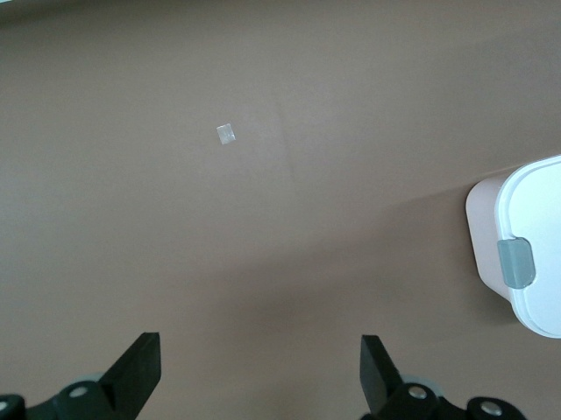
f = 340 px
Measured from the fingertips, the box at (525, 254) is 16.4 inches away.
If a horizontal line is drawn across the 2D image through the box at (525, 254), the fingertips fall below it.
